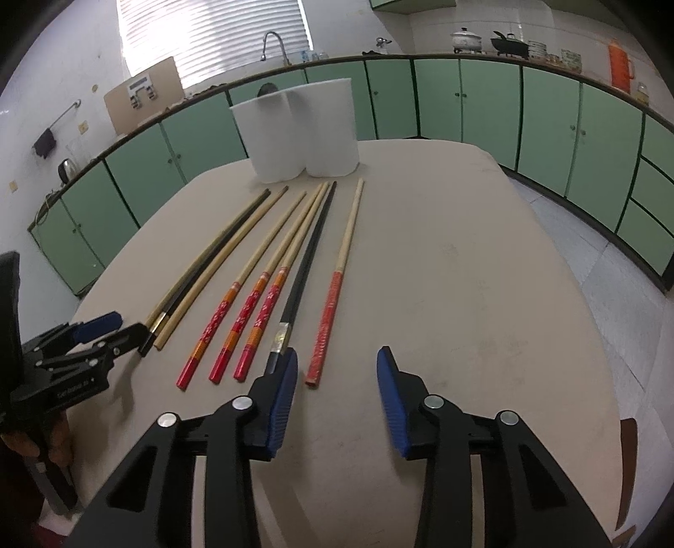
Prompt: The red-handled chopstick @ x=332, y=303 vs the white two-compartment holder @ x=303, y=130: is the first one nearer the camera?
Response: yes

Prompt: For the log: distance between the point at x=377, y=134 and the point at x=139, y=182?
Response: 169.8 centimetres

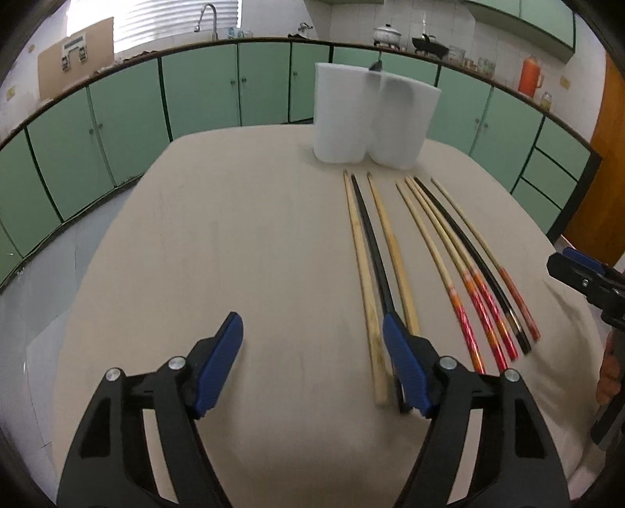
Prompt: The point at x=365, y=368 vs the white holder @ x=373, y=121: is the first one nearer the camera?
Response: yes

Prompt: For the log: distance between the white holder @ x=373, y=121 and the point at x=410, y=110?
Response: 4.8 centimetres

